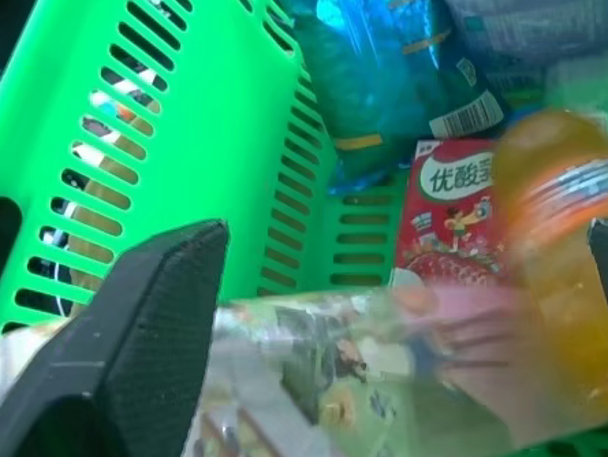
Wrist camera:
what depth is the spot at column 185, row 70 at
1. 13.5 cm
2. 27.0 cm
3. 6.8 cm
2.

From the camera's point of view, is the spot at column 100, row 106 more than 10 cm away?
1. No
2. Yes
2.

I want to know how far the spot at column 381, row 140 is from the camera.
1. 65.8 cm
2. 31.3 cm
2.

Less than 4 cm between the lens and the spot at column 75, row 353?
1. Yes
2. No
2.

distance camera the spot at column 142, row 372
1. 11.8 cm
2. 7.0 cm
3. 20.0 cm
2.

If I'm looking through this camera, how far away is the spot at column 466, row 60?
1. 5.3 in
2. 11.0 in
2.

